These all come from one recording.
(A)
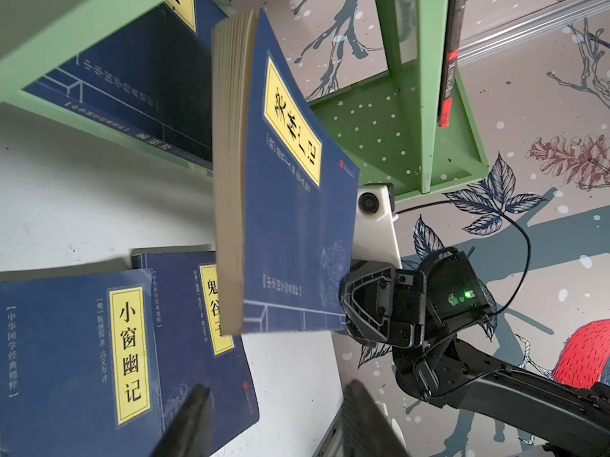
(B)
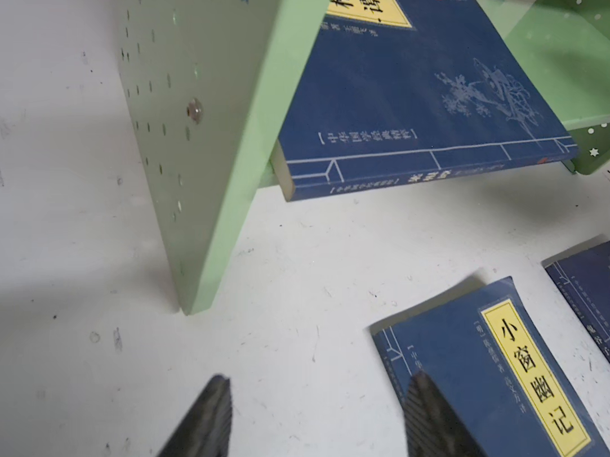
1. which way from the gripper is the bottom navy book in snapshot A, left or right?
left
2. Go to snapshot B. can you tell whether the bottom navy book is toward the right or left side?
right
